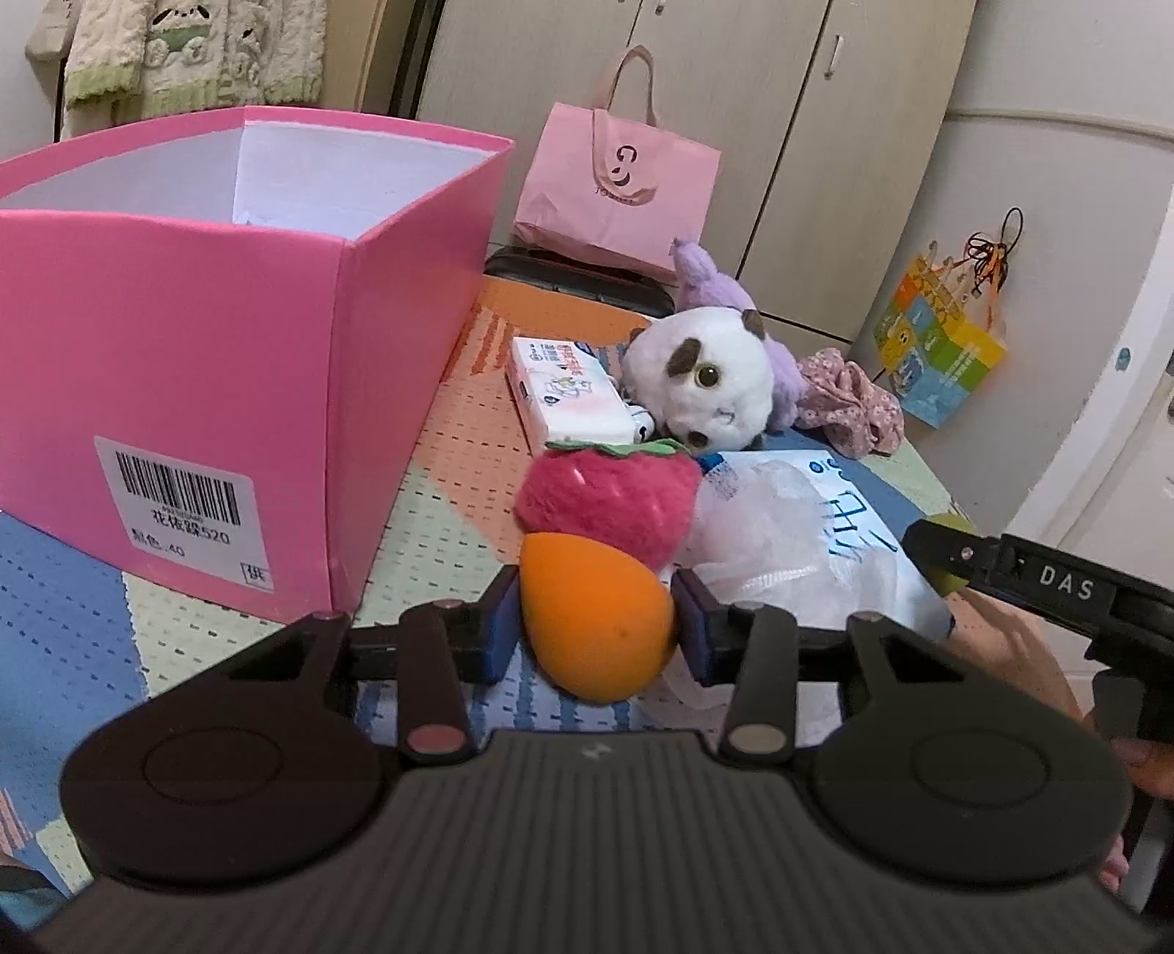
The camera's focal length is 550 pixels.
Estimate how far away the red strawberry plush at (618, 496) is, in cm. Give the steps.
Physical span ≈ 5.8 cm
Endpoints: (529, 469), (692, 518)
Span in pixels = √((692 - 529)² + (518 - 469)²) = 170 px
Depth = focal length · physical span / span in pixels = 550 · 5.8 / 170 = 18.8 cm
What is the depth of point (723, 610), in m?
0.117
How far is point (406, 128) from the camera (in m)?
0.294
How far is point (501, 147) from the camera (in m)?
0.306
